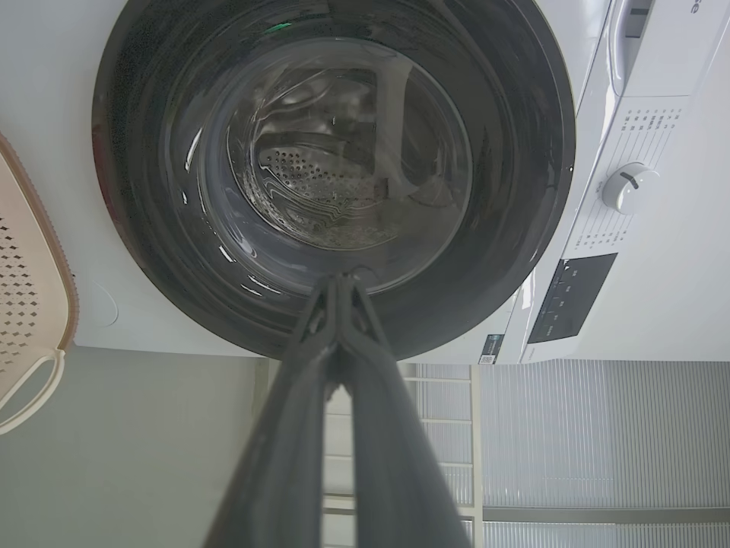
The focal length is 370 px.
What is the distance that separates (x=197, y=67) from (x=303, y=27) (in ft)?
0.356

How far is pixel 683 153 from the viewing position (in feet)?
1.404

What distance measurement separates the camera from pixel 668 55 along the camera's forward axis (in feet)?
1.185

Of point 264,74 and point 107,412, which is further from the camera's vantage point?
point 107,412

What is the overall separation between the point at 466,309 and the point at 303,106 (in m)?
0.313

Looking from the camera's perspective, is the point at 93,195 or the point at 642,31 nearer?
the point at 642,31

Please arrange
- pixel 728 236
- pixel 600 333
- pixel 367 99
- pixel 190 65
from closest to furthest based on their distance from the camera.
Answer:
pixel 190 65 → pixel 367 99 → pixel 728 236 → pixel 600 333

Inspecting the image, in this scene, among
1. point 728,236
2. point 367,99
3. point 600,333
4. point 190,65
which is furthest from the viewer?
point 600,333

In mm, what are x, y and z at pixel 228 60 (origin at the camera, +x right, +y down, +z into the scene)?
(-134, -209, 350)

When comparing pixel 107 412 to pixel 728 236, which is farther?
pixel 107 412

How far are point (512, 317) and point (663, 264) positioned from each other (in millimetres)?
213

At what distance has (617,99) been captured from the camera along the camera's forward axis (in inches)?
15.05

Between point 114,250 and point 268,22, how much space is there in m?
0.364

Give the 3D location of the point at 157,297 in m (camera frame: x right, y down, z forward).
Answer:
(-0.310, 0.035, 0.539)

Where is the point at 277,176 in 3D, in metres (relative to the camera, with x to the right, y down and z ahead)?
(-0.114, -0.126, 0.473)

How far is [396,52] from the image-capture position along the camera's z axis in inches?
13.92

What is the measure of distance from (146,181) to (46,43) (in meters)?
0.166

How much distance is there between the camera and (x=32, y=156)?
41.2 cm

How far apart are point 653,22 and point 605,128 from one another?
10.0 centimetres

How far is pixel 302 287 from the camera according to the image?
50.6 cm

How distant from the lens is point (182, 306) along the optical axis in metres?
0.470

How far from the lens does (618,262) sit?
20.31 inches

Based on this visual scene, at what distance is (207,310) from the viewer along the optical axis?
47.5 centimetres
